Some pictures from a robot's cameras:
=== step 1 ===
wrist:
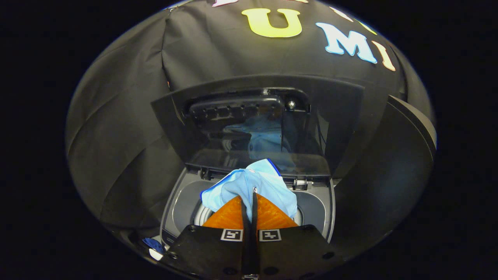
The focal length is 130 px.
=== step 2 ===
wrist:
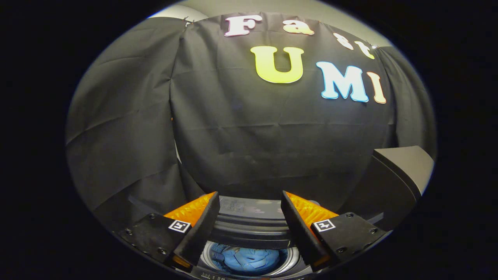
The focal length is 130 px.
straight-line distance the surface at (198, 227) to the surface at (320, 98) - 32.0 inches
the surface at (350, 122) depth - 24.5 inches
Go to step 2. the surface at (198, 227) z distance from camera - 2.5 inches
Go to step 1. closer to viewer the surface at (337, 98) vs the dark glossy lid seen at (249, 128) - the surface at (337, 98)
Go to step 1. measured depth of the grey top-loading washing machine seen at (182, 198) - 8.8 inches
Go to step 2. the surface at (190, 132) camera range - 23.9 inches
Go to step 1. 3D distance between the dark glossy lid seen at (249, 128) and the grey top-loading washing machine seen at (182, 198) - 9.1 inches
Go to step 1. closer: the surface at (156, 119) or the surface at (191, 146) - the surface at (191, 146)
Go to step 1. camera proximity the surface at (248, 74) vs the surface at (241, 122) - the surface at (241, 122)
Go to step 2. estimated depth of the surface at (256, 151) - 28.5 inches
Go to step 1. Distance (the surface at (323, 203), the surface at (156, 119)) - 29.1 inches
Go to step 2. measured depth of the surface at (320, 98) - 24.8 inches
